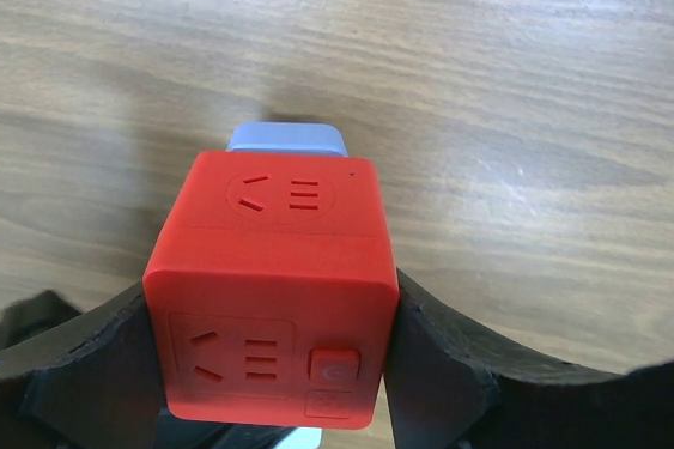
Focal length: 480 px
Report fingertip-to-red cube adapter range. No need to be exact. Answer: 0.04 m
